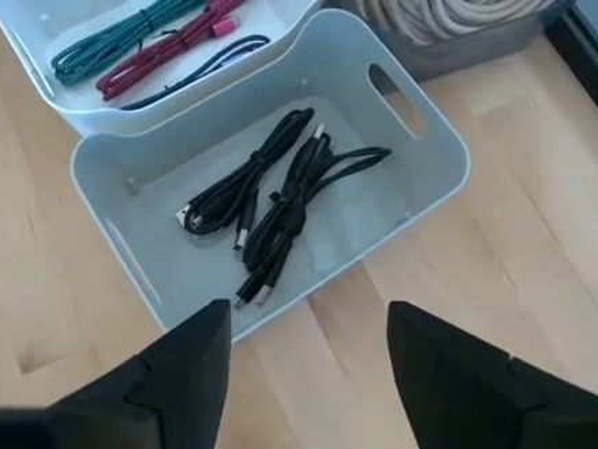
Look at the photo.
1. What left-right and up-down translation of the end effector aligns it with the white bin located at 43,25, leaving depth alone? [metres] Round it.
left 0.19 m, then up 0.09 m
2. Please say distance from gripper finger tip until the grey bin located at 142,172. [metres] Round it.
0.23 m
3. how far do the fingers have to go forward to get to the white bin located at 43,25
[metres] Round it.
0.27 m
